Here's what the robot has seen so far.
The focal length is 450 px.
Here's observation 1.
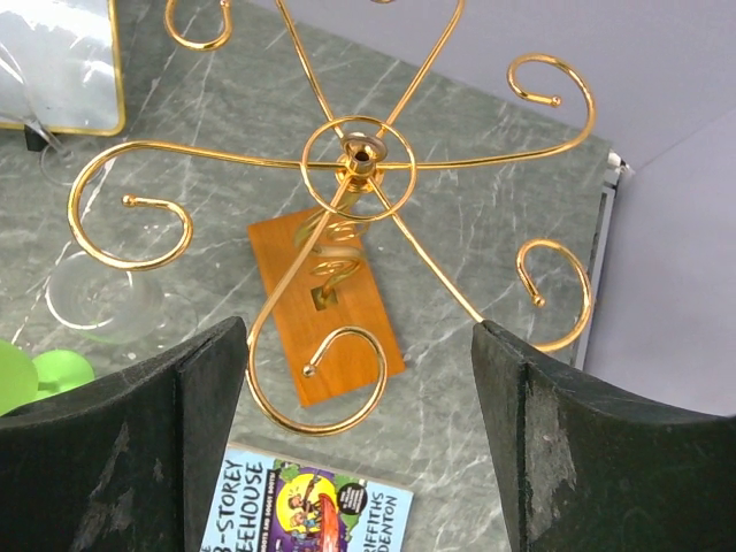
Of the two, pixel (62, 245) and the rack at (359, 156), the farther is pixel (62, 245).
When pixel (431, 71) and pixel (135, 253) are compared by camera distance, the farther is pixel (431, 71).
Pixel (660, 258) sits 52.6 cm from the camera.
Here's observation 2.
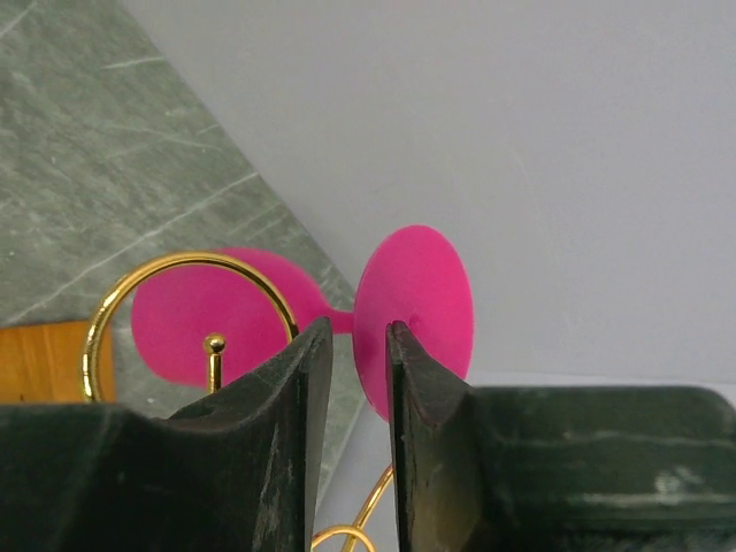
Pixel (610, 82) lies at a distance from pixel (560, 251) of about 17.6 cm.
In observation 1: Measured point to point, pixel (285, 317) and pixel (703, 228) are 46.0 cm apart.
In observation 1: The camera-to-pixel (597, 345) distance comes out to 58.2 cm.
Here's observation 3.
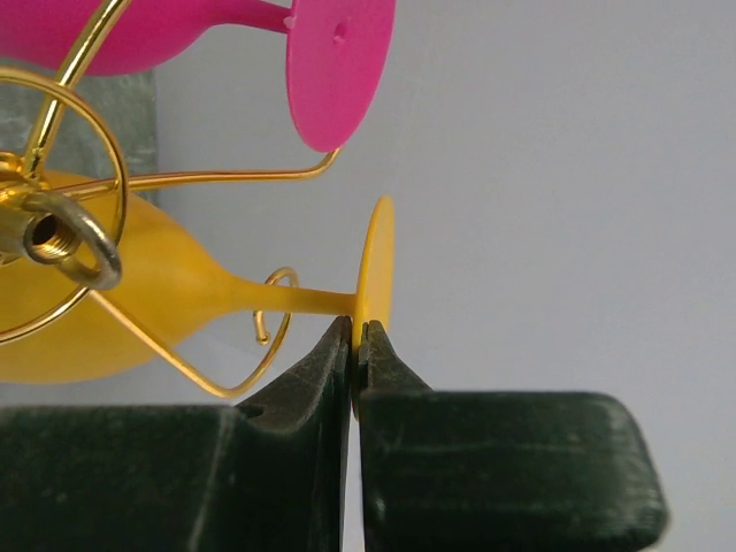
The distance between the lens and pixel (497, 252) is 42.1 cm.
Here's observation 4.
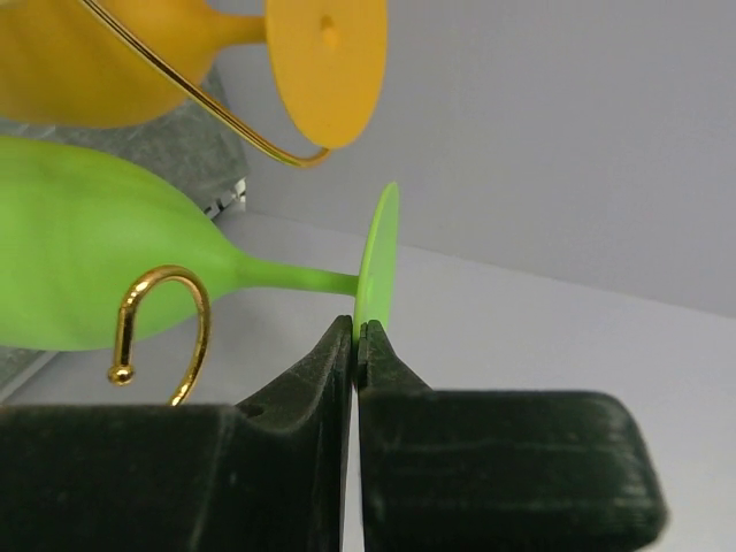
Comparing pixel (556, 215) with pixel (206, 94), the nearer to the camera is pixel (206, 94).
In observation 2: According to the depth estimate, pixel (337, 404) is 61.6 cm from the camera.
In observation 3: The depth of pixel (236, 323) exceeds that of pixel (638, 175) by 22.4 cm.
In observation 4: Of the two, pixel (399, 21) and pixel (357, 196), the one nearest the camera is pixel (399, 21).
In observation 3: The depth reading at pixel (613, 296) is 39.7 cm.
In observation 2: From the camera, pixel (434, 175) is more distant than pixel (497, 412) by 41.0 cm.
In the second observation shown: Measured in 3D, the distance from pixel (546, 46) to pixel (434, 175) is 15.6 cm.
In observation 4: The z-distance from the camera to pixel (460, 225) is 50.1 cm.
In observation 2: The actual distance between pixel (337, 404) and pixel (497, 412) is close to 60.7 cm.
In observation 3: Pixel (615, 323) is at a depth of 40.5 cm.
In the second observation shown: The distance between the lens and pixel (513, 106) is 36.3 cm.
